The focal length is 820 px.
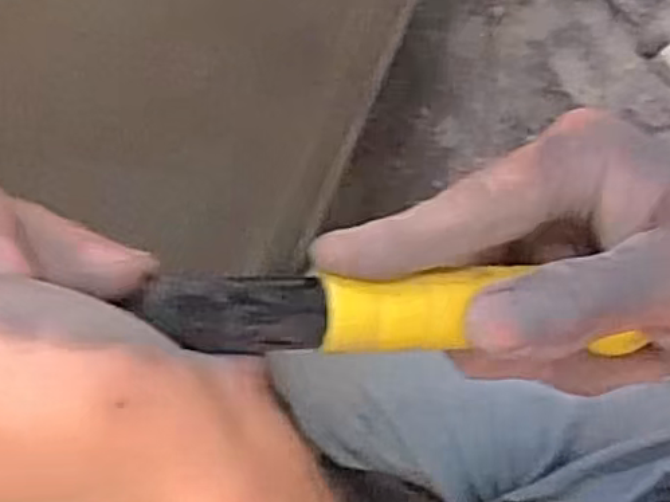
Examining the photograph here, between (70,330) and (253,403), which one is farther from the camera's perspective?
(253,403)

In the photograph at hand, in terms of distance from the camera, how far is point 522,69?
1.143 m

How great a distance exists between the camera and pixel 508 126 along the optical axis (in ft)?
3.663

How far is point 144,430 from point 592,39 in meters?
1.133

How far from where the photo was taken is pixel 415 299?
0.217m

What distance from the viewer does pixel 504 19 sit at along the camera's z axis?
1199 mm

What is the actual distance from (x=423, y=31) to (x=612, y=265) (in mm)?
1026

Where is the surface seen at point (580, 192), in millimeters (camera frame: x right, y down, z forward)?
(68, -16, 224)

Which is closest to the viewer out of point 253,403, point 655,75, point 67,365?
point 67,365

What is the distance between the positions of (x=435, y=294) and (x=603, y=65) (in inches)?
40.06

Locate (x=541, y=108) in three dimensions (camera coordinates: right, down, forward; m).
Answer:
(0.285, -0.197, 1.121)

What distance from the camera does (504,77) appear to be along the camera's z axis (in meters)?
1.138

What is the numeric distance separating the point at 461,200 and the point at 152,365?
0.093 metres

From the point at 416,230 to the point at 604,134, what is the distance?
66 mm

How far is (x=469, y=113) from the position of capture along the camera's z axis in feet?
3.659

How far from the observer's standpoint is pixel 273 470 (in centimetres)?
18.9

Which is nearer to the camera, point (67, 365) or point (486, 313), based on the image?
point (67, 365)

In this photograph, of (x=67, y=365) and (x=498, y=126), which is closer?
(x=67, y=365)

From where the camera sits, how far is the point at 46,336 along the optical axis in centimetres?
15.7

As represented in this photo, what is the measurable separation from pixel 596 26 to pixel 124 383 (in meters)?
1.153

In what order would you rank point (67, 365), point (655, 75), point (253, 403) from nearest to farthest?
point (67, 365) < point (253, 403) < point (655, 75)

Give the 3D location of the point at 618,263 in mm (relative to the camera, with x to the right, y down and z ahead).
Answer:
(75, 3, 214)

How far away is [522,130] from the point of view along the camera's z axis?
111.5 centimetres
